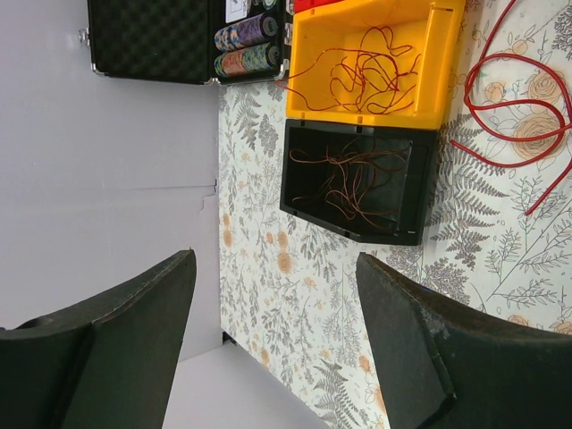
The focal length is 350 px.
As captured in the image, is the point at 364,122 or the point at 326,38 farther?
the point at 326,38

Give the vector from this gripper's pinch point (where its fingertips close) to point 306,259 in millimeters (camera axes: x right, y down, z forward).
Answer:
(45, 50, 417)

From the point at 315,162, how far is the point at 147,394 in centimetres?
40.5

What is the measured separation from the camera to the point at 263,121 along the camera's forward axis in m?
0.615

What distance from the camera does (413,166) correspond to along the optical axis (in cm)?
34.9

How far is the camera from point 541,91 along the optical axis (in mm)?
292

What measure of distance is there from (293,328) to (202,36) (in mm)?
559

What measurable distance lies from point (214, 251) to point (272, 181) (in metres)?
0.281

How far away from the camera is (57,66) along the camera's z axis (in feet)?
1.909

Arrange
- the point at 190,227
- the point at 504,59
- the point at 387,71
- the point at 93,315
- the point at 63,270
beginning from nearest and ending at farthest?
the point at 93,315 < the point at 504,59 < the point at 387,71 < the point at 63,270 < the point at 190,227

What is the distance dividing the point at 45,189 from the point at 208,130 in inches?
12.85

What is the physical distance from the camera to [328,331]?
0.544m

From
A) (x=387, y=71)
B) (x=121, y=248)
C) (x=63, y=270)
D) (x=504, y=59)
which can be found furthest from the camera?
(x=121, y=248)

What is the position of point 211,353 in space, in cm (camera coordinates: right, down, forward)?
(-16.4, 33.0, 84.9)

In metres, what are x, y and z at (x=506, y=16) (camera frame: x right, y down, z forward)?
(0.200, -0.177, 0.305)

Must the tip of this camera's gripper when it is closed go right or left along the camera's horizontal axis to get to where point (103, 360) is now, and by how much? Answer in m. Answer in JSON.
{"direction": "left", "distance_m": 0.035}

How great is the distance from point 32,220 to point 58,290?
13.8 cm

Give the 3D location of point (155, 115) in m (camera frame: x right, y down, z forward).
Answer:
(-0.243, -0.200, 0.686)

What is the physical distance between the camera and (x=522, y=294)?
321 mm

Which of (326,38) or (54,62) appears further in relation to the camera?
(54,62)

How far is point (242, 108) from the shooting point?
66.4 centimetres

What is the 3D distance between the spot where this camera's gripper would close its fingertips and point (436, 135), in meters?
0.264

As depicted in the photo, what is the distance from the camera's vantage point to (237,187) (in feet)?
2.345

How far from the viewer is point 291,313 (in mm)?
614

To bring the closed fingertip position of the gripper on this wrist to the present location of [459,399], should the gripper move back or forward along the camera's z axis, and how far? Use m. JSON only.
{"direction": "back", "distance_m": 0.083}

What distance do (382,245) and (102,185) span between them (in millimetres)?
518

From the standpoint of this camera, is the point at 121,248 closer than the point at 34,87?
No
